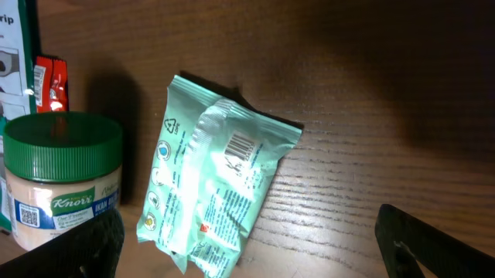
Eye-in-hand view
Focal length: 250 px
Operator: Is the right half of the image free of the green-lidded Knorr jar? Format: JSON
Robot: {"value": "yes"}
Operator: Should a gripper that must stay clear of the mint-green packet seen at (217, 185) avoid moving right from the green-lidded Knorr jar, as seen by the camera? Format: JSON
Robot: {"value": "yes"}
